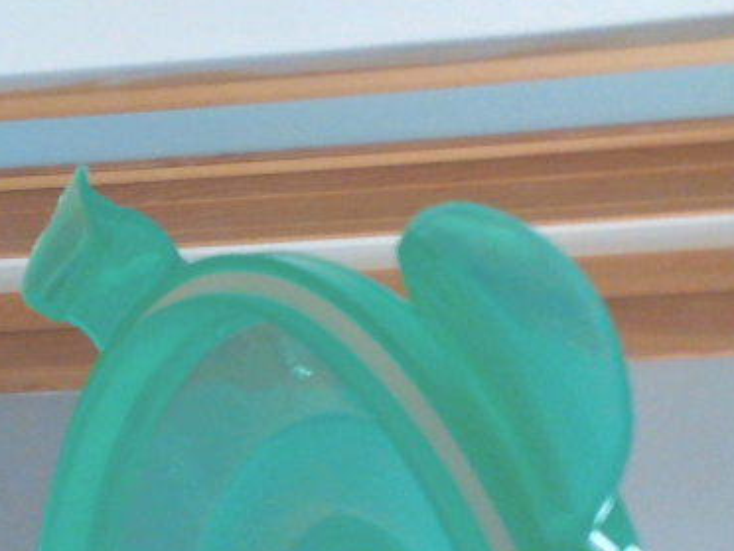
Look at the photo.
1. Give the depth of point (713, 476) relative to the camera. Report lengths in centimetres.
I'd estimate 231.0cm.
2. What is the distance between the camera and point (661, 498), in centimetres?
I'd say 230.0cm.
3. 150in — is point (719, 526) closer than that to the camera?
yes
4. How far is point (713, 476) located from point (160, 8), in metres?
~1.711m
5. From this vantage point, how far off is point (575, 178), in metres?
I'd estimate 2.066m.
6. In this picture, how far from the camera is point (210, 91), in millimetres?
Estimated at 1039mm.
